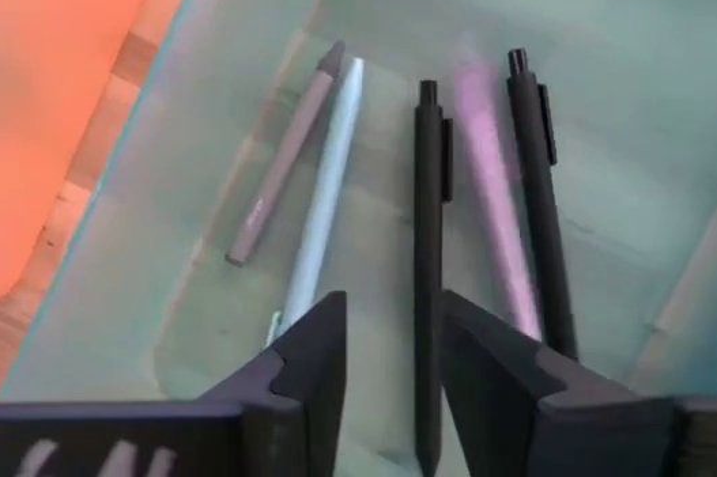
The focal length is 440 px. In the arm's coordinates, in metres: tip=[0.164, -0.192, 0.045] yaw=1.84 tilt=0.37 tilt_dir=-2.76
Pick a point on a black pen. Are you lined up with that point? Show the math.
Black pen: pixel (427, 246)
Spot straight below the gripper: (389, 283)
Offset right in the image ≈ 0.013 m
Offset up in the image ≈ 0.014 m
Image right, in the arm's axes = (cos(yaw), sin(yaw)) = (cos(1.84), sin(1.84)) = (-0.266, 0.964)
Image up, in the arm's axes = (-sin(yaw), cos(yaw)) = (-0.964, -0.266)
Move = offset right · image right + offset up · image up = 0.013 · (-0.266, 0.964) + 0.014 · (-0.964, -0.266) = (-0.017, 0.009) m
Goal = tip + move = (0.164, -0.192) + (-0.017, 0.009) = (0.147, -0.183) m
Length of the move = √((-0.017)² + 0.009²) = 0.019 m
Lined up (within 0.02 m)? 0.019 < 0.02, so yes
